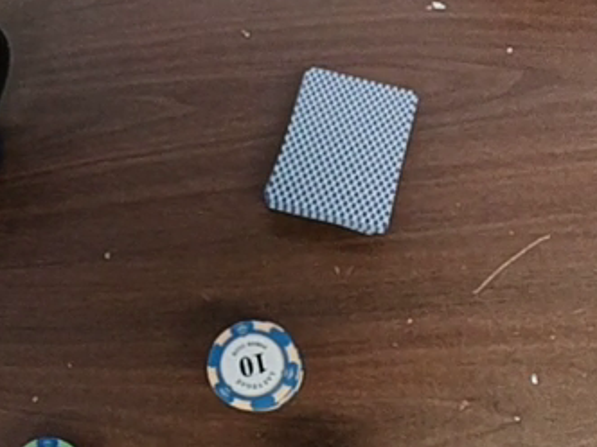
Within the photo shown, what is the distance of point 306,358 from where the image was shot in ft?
0.953

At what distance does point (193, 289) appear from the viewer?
305 mm

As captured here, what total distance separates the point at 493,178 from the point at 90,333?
232 mm

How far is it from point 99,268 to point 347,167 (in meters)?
0.141

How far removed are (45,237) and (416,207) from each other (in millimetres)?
204

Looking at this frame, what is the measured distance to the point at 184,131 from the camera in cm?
34.0

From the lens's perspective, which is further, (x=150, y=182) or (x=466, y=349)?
(x=150, y=182)

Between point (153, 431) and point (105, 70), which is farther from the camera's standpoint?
point (105, 70)

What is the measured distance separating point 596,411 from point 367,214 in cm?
15.7

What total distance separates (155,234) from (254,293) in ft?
0.206

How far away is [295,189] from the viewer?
1.005ft

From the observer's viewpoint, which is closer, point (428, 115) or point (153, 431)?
point (153, 431)

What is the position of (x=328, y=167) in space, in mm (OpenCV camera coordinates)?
(15, -28, 310)

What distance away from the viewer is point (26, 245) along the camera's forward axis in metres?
0.315

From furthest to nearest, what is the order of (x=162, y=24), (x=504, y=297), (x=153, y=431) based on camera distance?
(x=162, y=24)
(x=504, y=297)
(x=153, y=431)

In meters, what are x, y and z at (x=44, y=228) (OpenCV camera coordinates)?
(-0.142, 0.003, 0.318)

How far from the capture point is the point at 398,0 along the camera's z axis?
37.7 cm

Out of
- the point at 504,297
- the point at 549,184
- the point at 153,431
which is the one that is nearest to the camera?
the point at 153,431

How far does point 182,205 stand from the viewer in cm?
32.2

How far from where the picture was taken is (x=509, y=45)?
0.362 meters

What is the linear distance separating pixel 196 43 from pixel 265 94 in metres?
0.060

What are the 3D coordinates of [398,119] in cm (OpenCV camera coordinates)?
(5.4, -5.6, 32.1)

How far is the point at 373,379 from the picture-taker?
0.286 meters
